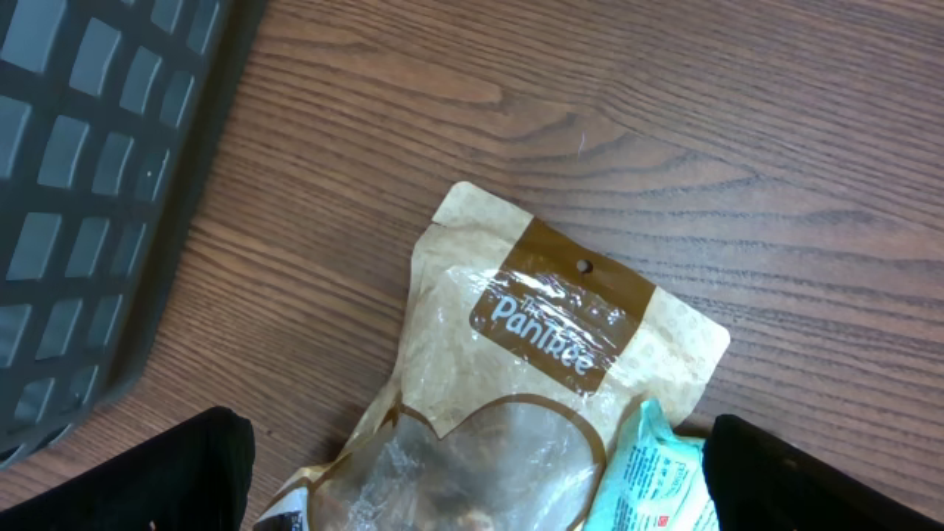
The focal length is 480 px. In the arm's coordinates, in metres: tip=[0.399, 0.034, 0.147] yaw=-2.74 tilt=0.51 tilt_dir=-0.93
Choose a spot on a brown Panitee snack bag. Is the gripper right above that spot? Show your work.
Brown Panitee snack bag: at (546, 339)
Going straight down, the gripper lands at: (507, 350)
Offset right in the image ≈ 0.018 m
Offset up in the image ≈ 0.005 m
Image right, in the arm's axes = (cos(yaw), sin(yaw)) = (cos(-2.74), sin(-2.74)) = (-0.920, -0.391)
Image up, in the arm's axes = (-sin(yaw), cos(yaw)) = (0.391, -0.920)
Move = offset right * image right + offset up * image up = 0.018 * (-0.920, -0.391) + 0.005 * (0.391, -0.920) = (-0.015, -0.012) m
New position = tip + move = (0.399, 0.034) + (-0.015, -0.012) = (0.384, 0.022) m
Length of the move = sqrt((-0.015)^2 + (-0.012)^2) = 0.019 m
Lined up (within 0.02 m)? 0.019 < 0.02, so yes
